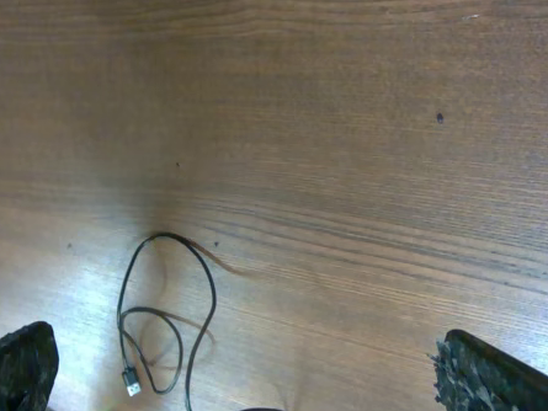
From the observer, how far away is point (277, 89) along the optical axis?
0.974 feet

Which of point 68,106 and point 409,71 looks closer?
point 409,71

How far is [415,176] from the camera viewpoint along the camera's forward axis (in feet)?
0.910

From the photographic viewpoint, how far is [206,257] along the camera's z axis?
1.182 feet

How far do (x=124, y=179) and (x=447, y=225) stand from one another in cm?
27.9

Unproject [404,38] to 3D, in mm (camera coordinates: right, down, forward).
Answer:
(83, -107, 259)

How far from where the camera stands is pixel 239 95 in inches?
12.17

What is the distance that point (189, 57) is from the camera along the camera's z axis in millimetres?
316

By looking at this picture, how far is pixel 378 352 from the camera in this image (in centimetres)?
32.2

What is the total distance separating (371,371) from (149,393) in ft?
0.834

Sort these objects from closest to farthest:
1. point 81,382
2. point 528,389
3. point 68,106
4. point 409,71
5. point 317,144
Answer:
point 528,389 < point 409,71 < point 317,144 < point 68,106 < point 81,382

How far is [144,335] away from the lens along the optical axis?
1.365 feet

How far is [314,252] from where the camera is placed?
32.0 centimetres

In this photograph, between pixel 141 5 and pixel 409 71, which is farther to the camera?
pixel 141 5

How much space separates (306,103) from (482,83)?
0.112 m

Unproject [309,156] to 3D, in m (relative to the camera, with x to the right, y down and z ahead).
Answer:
(0.026, -0.036, 0.301)

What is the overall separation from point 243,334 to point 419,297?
15.9cm

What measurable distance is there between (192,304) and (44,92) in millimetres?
256

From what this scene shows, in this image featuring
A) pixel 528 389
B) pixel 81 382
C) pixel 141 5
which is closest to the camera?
pixel 528 389

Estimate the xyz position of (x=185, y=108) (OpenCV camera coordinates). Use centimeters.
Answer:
(-7.4, -8.1, 32.9)

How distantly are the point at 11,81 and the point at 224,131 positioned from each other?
0.831ft

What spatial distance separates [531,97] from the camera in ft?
0.797

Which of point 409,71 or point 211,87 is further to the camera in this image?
point 211,87
